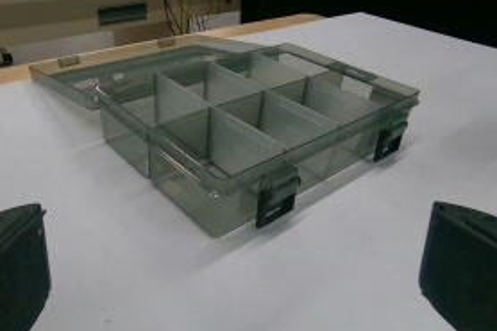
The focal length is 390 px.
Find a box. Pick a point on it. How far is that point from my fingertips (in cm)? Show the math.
Where the fingertips would meet: at (226, 219), depth ≈ 11.4 cm
Box: at (227, 135), depth ≈ 24.0 cm
Ahead = object depth - fingertip depth = 24.0 - 11.4 = 12.6 cm
Right of the fingertips ≈ 1.2 cm
Down from the fingertips ≈ -4.3 cm
Total distance = sqrt(ahead^2 + right^2 + down^2) = sqrt(12.6^2 + 1.2^2 + (-4.3)^2) = 13.4 cm
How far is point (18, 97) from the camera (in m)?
0.33
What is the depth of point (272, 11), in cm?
114.3
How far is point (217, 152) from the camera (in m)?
0.25
